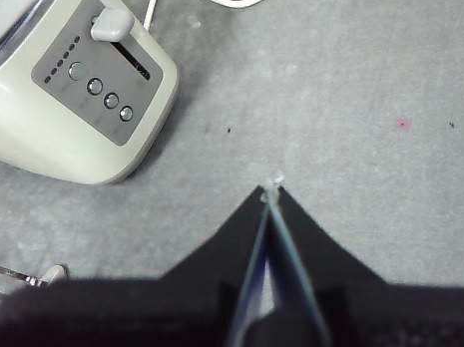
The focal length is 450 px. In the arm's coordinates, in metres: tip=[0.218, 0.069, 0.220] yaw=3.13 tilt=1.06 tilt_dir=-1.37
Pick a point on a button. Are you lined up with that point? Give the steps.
Button: pixel (95, 86)
Where the gripper would land if lowered straight down: (384, 334)
Gap right in the image ≈ -0.188 m
Gap up in the image ≈ 0.168 m
Image right, in the arm's axes = (cos(yaw), sin(yaw)) = (cos(3.13), sin(3.13)) = (-1.000, 0.012)
Image up, in the arm's axes = (-sin(yaw), cos(yaw)) = (-0.012, -1.000)
Move = gap right × image right + gap up × image up = -0.188 × (-1.000, 0.012) + 0.168 × (-0.012, -1.000) = (0.186, -0.170) m
Goal = tip + move = (0.218, 0.069) + (0.186, -0.170) = (0.404, -0.101) m
Length of the move = √(0.186² + (-0.170)²) = 0.252 m
Lined up (within 0.02 m)? 0.252 ≥ 0.02, so no
